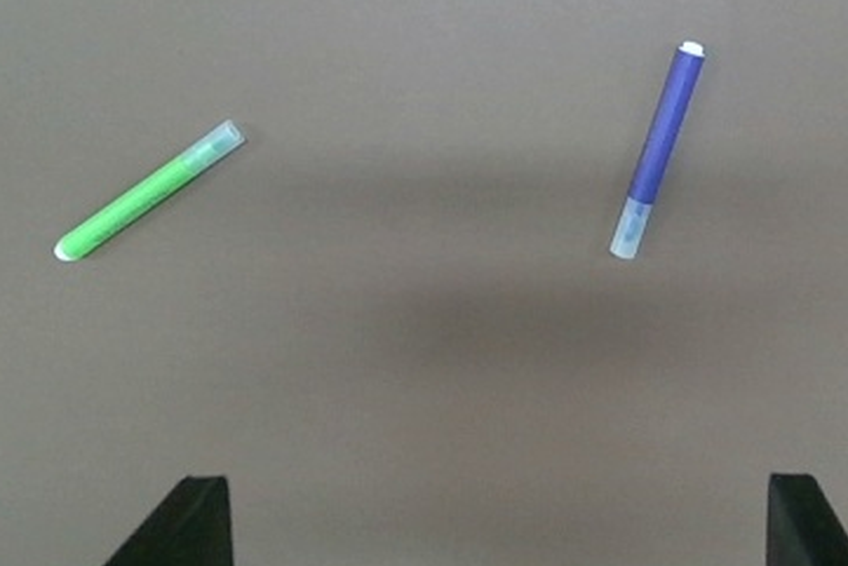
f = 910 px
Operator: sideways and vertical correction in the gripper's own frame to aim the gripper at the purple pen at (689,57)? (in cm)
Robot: Right: 8.4 cm, then up: 8.4 cm.
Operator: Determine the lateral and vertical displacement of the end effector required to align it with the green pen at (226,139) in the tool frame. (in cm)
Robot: Left: 18.5 cm, then up: 3.6 cm.
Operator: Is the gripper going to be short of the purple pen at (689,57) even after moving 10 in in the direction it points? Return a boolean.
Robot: True
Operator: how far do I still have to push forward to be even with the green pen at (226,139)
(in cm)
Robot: Roughly 37.2 cm.
